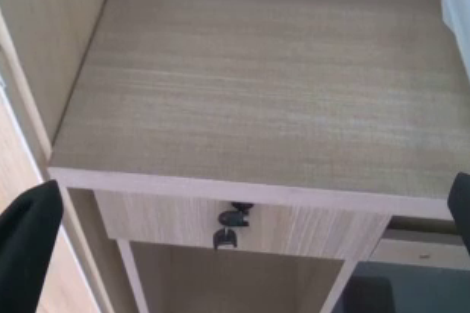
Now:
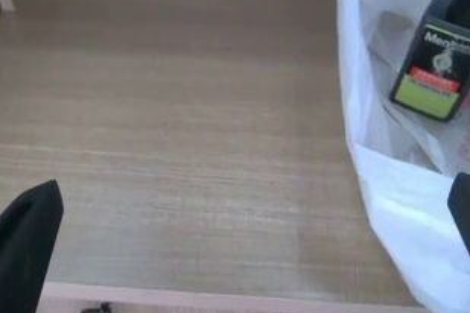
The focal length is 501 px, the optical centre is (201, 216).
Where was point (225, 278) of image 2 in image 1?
[358, 181]
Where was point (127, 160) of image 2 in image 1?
[256, 85]
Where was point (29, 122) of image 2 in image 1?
[163, 52]
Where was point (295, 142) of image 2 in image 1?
[404, 74]
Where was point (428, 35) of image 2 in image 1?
out of view
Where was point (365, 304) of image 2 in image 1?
out of view
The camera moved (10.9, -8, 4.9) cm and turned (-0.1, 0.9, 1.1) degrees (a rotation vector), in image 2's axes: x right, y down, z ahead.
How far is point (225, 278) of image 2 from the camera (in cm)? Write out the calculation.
Same point in image 1: (358, 181)
Lens distortion: small
Corrected for the turn = (358, 181) rotated by (0.1, -0.9, -1.1) degrees = (349, 177)
Disparity in x = 349 - 225 = 124 px
Pixels from centre = 349 - 201 = 148 px
Depth = (focal length · move right - pixels from centre · move ahead) / disparity = (501 · 10.9 - 148 · 4.9) / 124 = (5460.9 - 725.2) / 124 = 4735.7 / 124 = 38.2 cm
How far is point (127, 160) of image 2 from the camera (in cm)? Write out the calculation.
Same point in image 1: (256, 85)
Lens distortion: small
Corrected for the turn = (256, 85) rotated by (0.1, -0.9, -1.1) degrees = (246, 83)
Disparity in x = 246 - 127 = 119 px
Pixels from centre = 246 - 201 = 45 px
Depth = (focal length · move right - pixels from centre · move ahead) / disparity = (501 · 10.9 - 45 · 4.9) / 119 = (5460.9 - 220.5) / 119 = 5240.4 / 119 = 44.0 cm
